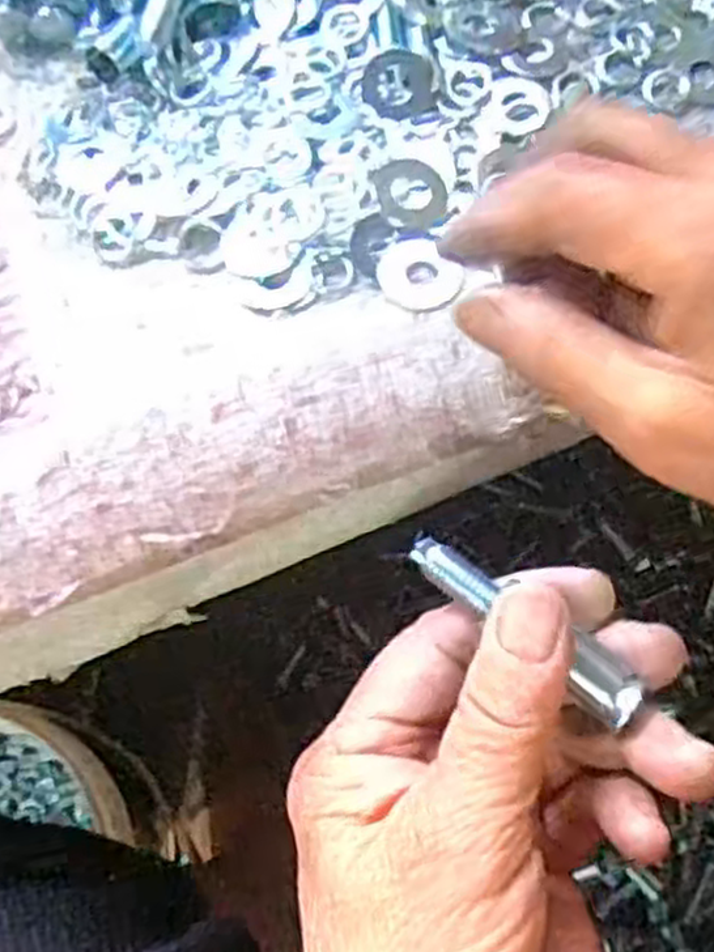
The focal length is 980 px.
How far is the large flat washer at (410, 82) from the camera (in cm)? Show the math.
Endpoints: (360, 83), (433, 83)
Real size: about 2.2 cm
Apparent size = 433 - 360 = 73 px
Distance from the camera = focal length * real size / apparent size = 980 * 2.2 / 73 = 29.5 cm
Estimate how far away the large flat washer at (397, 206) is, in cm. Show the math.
Endpoints: (376, 193), (447, 193)
Real size: about 2.0 cm
Apparent size = 447 - 376 = 71 px
Distance from the camera = focal length * real size / apparent size = 980 * 2.0 / 71 = 27.6 cm
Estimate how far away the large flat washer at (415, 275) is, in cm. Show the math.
Endpoints: (375, 275), (466, 275)
Real size: about 2.5 cm
Apparent size = 466 - 375 = 91 px
Distance from the camera = focal length * real size / apparent size = 980 * 2.5 / 91 = 26.9 cm
